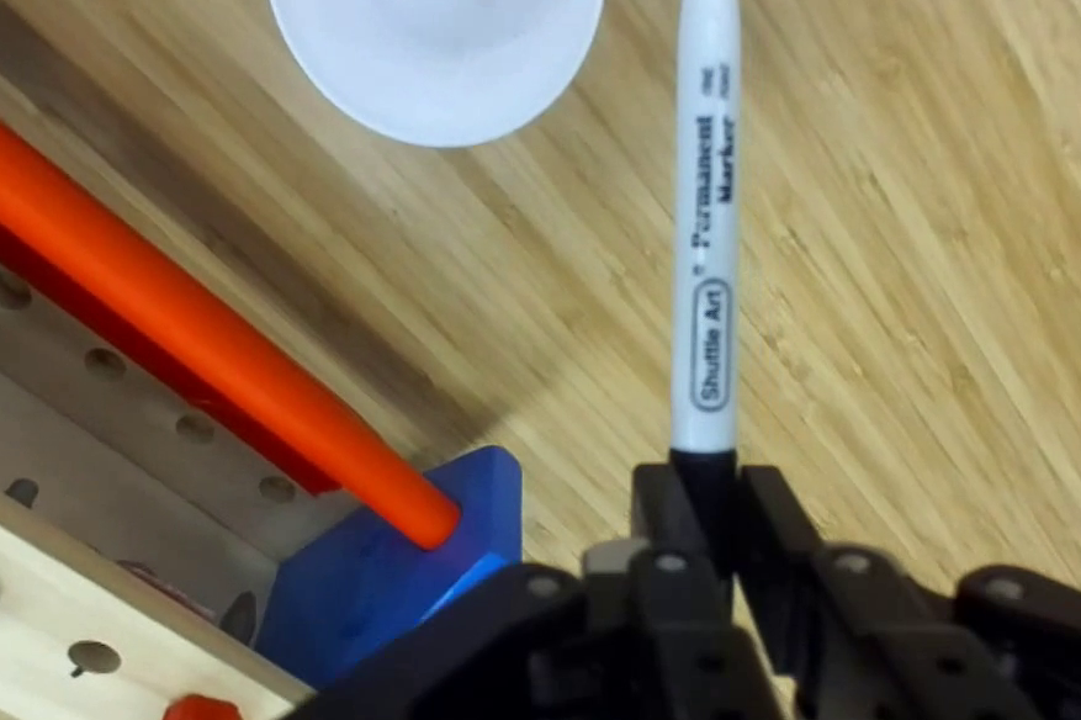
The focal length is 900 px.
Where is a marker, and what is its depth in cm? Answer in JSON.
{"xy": [706, 239], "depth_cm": 15.2}
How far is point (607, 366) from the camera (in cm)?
35.0
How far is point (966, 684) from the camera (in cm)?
9.5
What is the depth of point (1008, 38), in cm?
28.2
